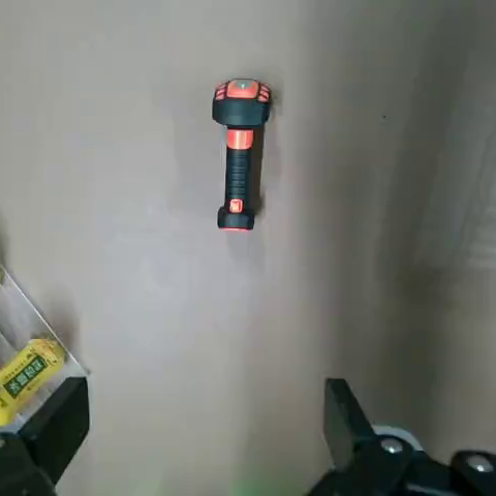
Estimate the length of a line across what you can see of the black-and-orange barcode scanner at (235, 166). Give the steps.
True size ≈ 18.3 cm
Opposite edges: (230, 230), (243, 78)
Apparent size = √((243 - 230)² + (230 - 78)²) = 153 px
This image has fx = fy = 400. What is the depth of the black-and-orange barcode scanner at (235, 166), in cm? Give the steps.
Depth = focal length × true size / apparent size = 400 × 18.3 / 153 = 47.8 cm
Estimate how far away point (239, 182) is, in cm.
49.8
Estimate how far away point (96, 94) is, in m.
0.544
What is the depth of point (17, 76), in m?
0.542
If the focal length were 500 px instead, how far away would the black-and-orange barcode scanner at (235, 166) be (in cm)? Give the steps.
Depth = focal length × true size / apparent size = 500 × 18.3 / 153 = 59.8 cm
